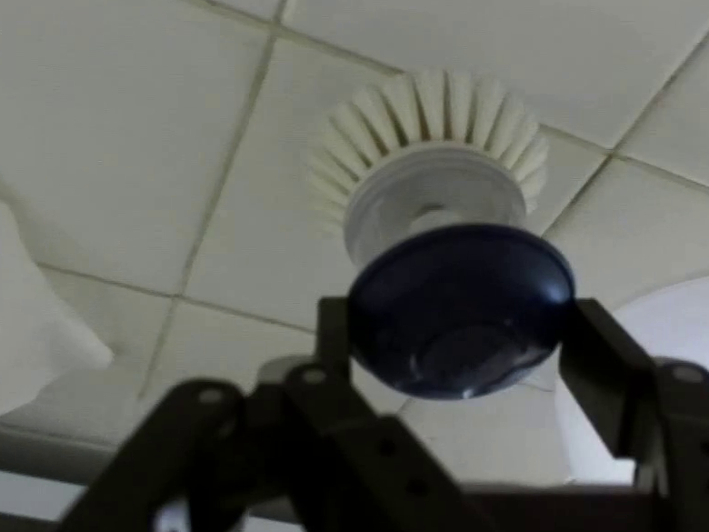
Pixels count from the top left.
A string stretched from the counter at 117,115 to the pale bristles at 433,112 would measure 9 cm.
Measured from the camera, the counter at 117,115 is 19 cm away.
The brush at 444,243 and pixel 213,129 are 9 cm apart.
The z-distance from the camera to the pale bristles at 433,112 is 19 cm.
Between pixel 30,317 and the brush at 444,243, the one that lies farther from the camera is pixel 30,317.
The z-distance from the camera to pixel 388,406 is 30 cm.
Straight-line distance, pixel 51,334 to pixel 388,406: 14 cm.
